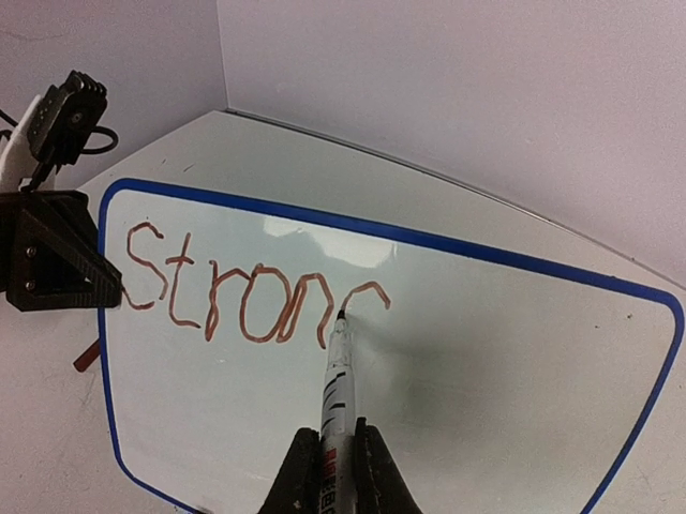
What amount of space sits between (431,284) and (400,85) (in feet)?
1.59

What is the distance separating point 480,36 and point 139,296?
495mm

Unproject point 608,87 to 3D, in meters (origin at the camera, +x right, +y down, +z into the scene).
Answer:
(0.347, -0.217, 0.344)

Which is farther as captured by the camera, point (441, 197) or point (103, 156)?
point (103, 156)

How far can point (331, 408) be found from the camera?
0.316ft

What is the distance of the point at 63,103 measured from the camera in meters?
0.15

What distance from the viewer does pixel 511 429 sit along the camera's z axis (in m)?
0.14

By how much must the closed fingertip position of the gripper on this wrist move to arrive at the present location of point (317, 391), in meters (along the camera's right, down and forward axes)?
(-0.009, 0.007, 0.062)

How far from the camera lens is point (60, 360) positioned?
29.6 cm

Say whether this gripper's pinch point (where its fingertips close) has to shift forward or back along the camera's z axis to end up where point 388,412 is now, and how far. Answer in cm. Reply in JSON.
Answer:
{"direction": "forward", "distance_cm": 5.7}

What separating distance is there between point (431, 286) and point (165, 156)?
590 millimetres

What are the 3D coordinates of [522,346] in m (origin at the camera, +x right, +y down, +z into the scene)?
(0.076, 0.036, 0.134)

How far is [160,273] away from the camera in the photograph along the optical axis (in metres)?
0.16

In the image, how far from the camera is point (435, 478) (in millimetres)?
155

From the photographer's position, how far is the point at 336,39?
533 millimetres

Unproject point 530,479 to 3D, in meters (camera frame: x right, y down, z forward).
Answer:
(0.098, 0.111, 0.145)

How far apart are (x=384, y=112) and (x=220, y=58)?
39.4cm

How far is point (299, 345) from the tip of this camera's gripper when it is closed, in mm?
63

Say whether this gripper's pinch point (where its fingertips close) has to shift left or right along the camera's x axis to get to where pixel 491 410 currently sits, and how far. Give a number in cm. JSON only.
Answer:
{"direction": "right", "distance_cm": 6.6}

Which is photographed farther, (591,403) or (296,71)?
(296,71)

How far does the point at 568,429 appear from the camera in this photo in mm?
136

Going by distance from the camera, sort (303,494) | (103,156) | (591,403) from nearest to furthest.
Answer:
(303,494), (591,403), (103,156)

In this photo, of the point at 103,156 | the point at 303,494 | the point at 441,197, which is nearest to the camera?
the point at 303,494

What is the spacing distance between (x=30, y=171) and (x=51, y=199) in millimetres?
23

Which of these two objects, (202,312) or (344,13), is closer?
(202,312)

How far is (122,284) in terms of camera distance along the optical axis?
167 millimetres

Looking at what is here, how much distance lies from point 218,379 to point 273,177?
1.345 ft
